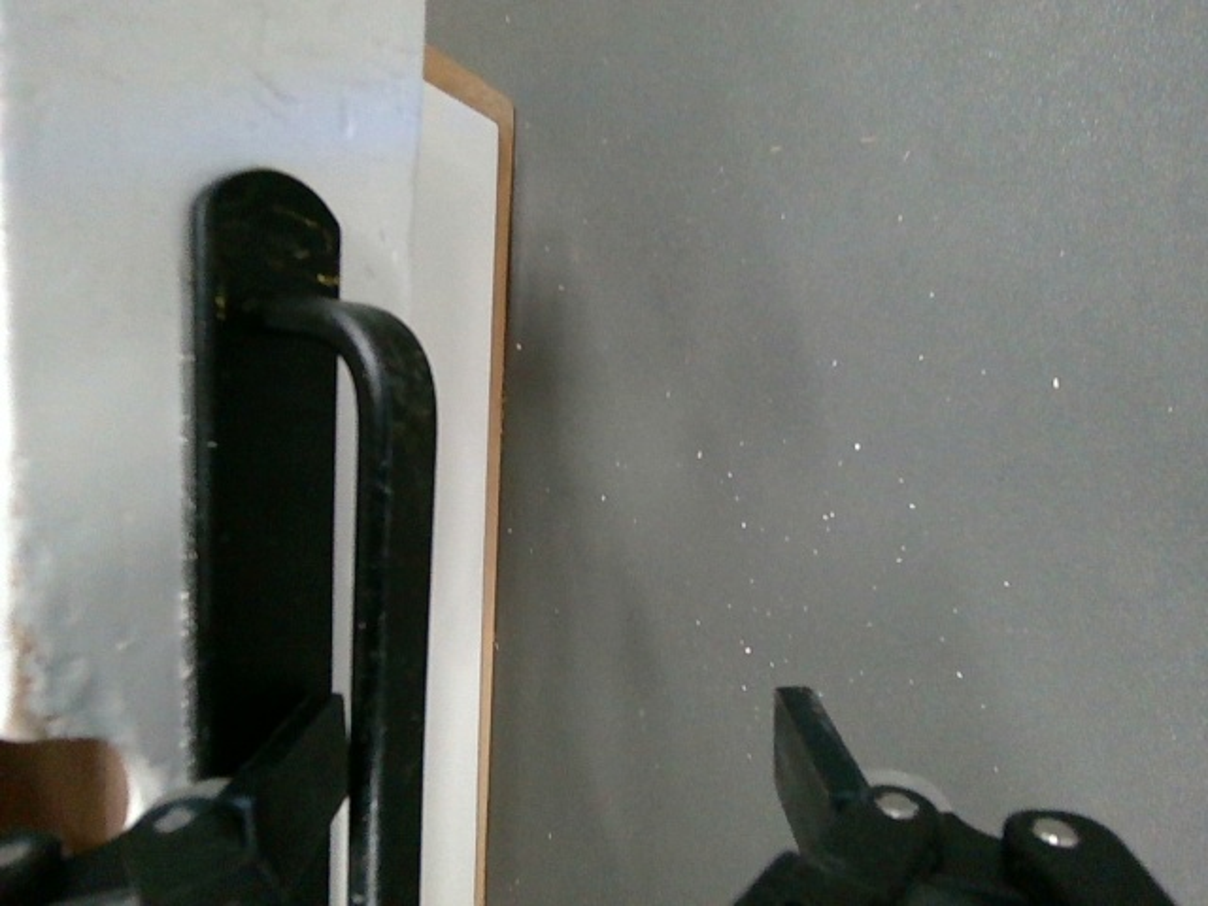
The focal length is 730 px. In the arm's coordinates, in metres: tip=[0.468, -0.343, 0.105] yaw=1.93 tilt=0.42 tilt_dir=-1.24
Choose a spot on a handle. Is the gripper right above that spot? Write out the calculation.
Handle: at (385, 604)
Spot straight below the gripper: (711, 606)
Gap right in the picture ≈ -0.010 m
Gap up in the picture ≈ 0.041 m
Picture right, in the arm's axes = (cos(yaw), sin(yaw)) = (cos(1.93), sin(1.93)) = (-0.352, 0.936)
Picture up, in the arm's axes = (-sin(yaw), cos(yaw)) = (-0.936, -0.352)
Move = gap right × picture right + gap up × picture up = -0.010 × (-0.352, 0.936) + 0.041 × (-0.936, -0.352) = (-0.035, -0.024) m
Target = tip + move = (0.468, -0.343) + (-0.035, -0.024) = (0.433, -0.367) m
Length of the move = √((-0.035)² + (-0.024)²) = 0.042 m
Lined up (within 0.02 m)? 0.042 ≥ 0.02, so no
